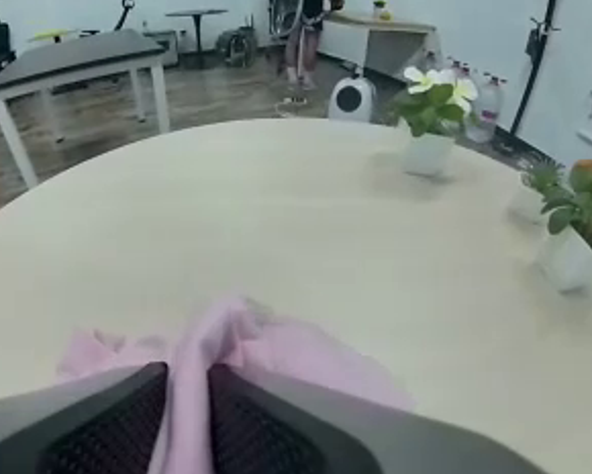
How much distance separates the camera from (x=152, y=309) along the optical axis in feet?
0.77

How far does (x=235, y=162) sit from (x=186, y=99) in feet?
8.91

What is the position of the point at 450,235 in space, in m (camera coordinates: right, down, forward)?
(0.181, 0.000, 0.370)

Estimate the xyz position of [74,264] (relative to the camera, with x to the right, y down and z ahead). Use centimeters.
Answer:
(-21.2, 3.1, 24.9)

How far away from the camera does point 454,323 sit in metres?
0.28

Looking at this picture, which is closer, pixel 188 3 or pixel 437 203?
pixel 437 203

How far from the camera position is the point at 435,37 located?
275.8cm

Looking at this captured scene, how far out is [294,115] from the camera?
8.132ft

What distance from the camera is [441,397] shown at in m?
0.23

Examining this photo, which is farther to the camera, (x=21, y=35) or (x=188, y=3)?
(x=188, y=3)

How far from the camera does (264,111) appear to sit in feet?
8.35

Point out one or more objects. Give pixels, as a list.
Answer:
- pink fabric (301, 356)

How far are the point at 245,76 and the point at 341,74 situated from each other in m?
1.16

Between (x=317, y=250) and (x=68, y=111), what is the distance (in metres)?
3.24

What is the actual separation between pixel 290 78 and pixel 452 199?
120.52 inches

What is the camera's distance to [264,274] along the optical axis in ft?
0.94

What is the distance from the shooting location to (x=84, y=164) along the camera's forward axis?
377 millimetres
